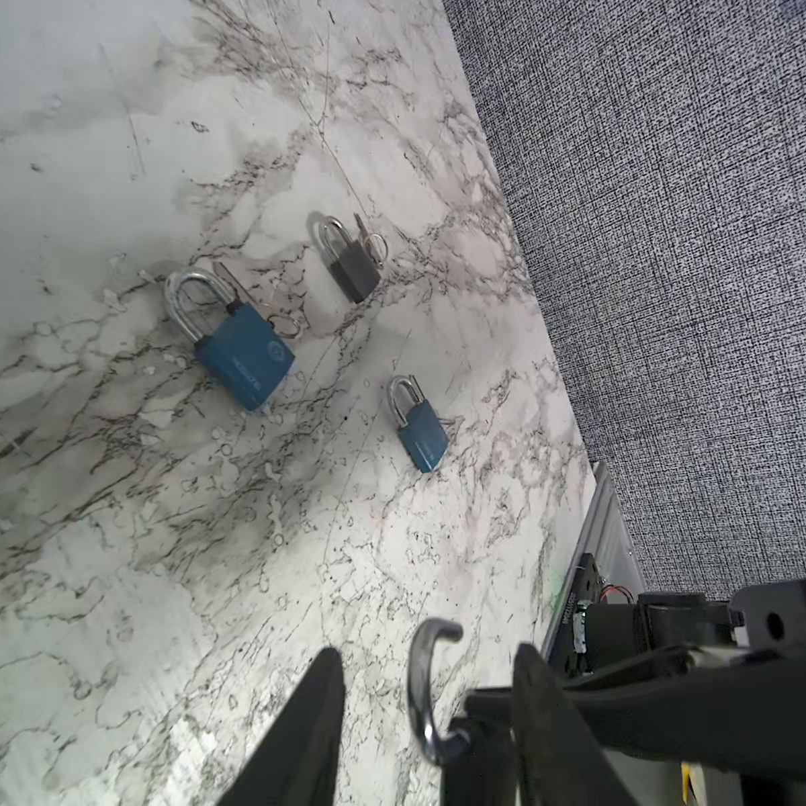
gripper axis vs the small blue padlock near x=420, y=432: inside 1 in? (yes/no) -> no
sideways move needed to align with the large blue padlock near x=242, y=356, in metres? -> left by 0.081
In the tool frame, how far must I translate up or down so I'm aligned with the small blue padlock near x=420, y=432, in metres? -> down by 0.062
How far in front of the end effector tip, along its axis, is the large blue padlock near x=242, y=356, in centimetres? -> 13.4
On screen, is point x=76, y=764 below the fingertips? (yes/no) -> yes
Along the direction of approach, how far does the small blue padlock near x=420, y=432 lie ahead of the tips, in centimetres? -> 20.9
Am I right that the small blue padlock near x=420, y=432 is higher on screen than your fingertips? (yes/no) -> yes
